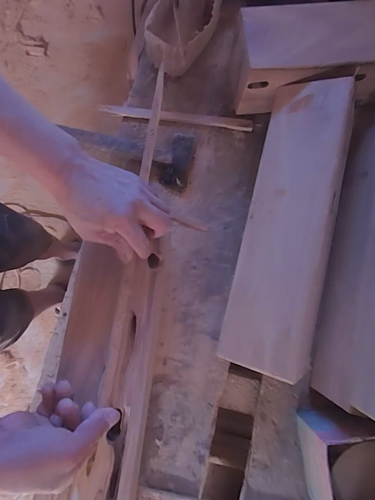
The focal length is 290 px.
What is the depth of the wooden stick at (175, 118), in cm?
55.8
